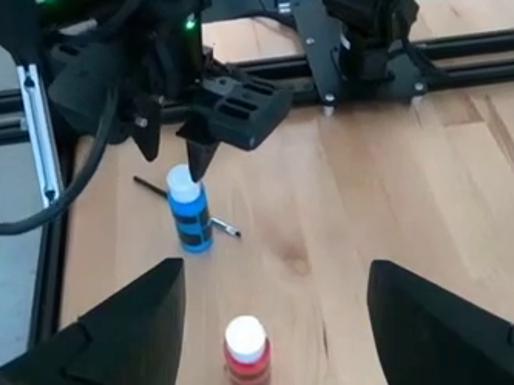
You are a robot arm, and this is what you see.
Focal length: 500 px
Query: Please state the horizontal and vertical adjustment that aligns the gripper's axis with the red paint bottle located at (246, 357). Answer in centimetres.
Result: Left by 0.3 centimetres, down by 16.6 centimetres
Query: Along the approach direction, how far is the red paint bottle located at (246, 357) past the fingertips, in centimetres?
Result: Approx. 18.3 centimetres
